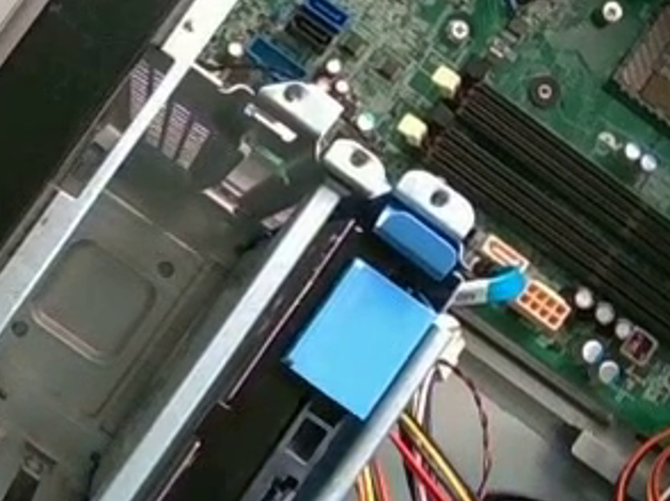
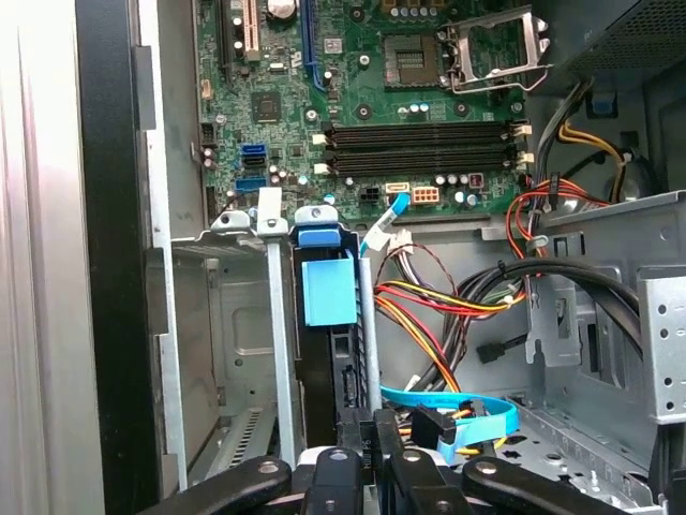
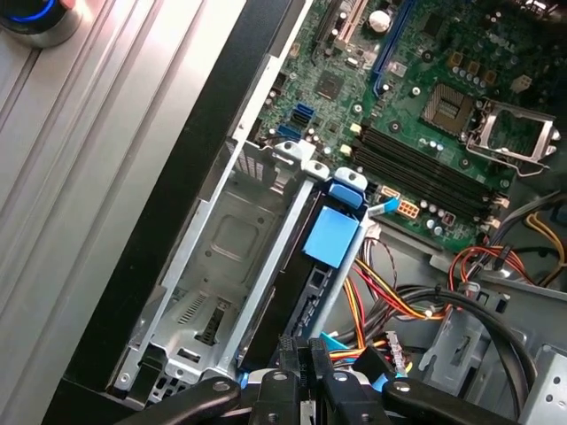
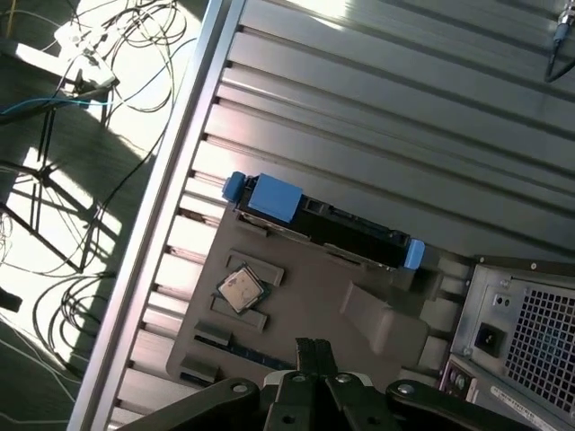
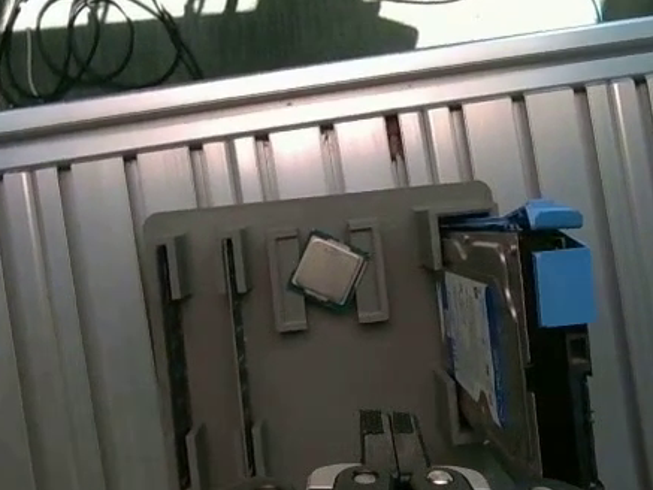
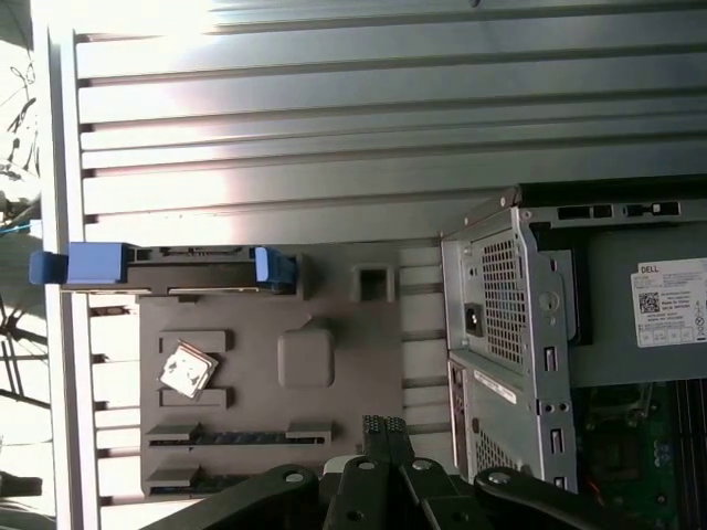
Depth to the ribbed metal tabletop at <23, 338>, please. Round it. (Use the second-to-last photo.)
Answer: It's roughly 14 inches from the lens.
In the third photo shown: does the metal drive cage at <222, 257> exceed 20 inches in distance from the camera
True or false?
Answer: false
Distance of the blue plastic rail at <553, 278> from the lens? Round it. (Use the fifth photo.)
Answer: Somewhere near 8 inches.
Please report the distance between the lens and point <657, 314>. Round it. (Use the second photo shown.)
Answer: I'd say 7 inches.
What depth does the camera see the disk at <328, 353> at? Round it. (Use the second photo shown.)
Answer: Roughly 7 inches from the viewpoint.
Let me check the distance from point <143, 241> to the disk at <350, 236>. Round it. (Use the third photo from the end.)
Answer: Roughly 9 inches.
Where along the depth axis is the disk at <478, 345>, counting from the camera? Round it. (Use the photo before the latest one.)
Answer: It's 11 inches away.
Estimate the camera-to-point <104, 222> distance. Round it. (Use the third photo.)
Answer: Around 13 inches.
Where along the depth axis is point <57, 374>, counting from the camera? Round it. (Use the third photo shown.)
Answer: Around 13 inches.
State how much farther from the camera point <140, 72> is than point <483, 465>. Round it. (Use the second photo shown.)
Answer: Close to 2 inches.
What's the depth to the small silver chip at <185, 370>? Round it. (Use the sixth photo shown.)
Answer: Estimated at 14 inches.
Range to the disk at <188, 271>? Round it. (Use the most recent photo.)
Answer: It's roughly 9 inches from the lens.
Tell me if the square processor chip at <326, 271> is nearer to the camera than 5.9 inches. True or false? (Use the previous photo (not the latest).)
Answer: false
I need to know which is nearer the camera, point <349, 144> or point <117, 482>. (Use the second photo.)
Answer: Pretty sure it's point <117, 482>.
